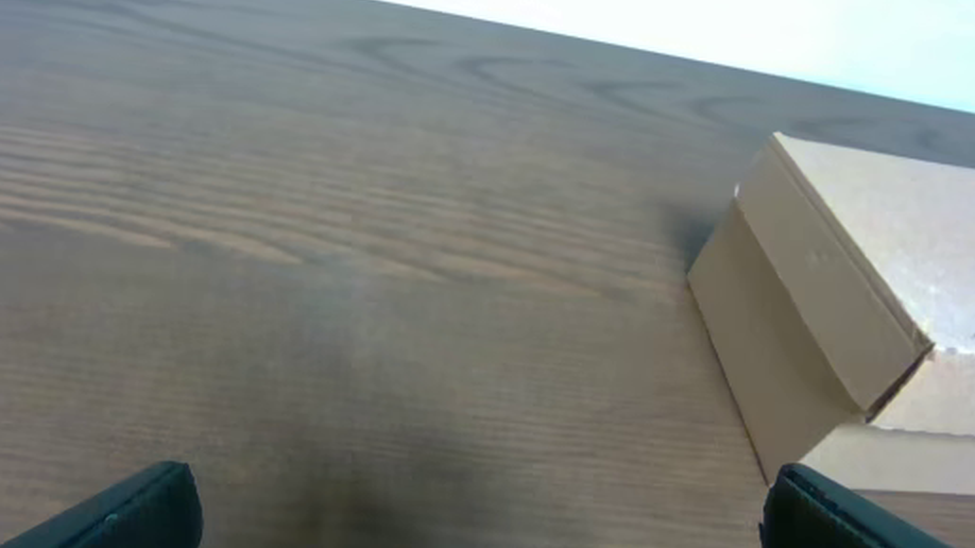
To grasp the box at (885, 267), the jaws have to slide right.
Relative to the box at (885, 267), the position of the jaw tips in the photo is lower.
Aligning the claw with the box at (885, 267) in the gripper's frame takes 151 mm right and 22 mm down.
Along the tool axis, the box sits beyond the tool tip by 134 mm.
